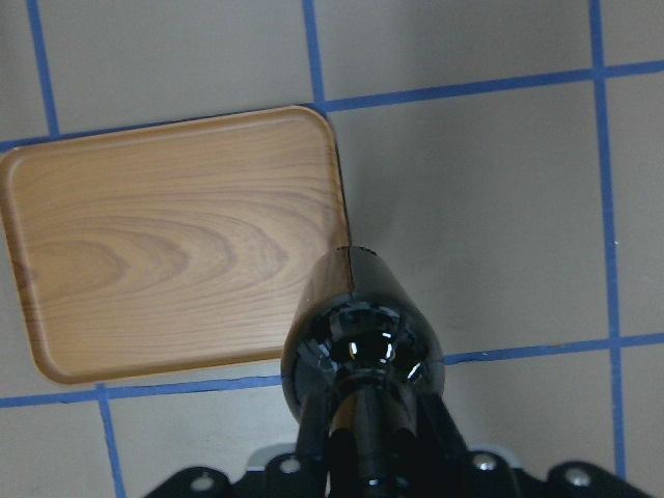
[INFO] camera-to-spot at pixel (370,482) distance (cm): 12.0
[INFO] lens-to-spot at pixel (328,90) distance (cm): 42.4
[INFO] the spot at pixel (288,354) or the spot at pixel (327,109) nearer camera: spot at pixel (288,354)
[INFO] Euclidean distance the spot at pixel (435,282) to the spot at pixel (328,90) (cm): 19.8
